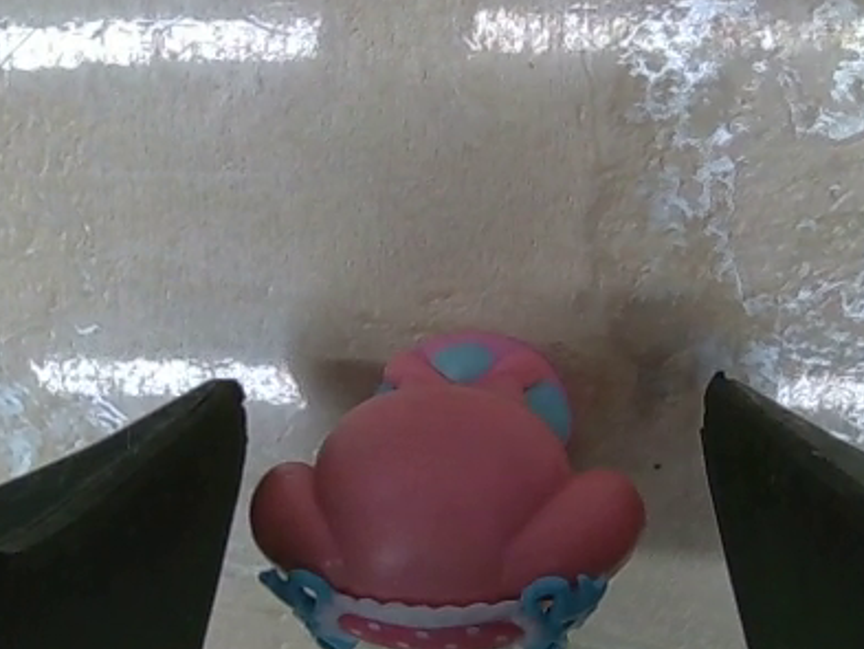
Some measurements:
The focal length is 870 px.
Please work out how wide the small rounded figurine at x=440, y=533 is.
A: 22 cm B: 11 cm C: 3 cm D: 6 cm
Answer: D: 6 cm
